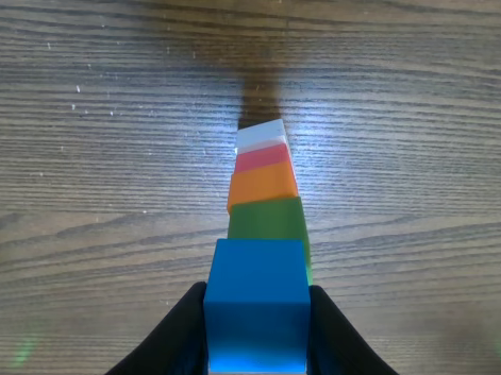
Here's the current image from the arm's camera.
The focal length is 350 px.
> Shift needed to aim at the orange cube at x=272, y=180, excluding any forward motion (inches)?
right by 0.2; up by 0.4
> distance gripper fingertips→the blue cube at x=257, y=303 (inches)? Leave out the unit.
0.8
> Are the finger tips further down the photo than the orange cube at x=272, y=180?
yes
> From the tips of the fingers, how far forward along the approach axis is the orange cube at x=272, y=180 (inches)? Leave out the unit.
2.3
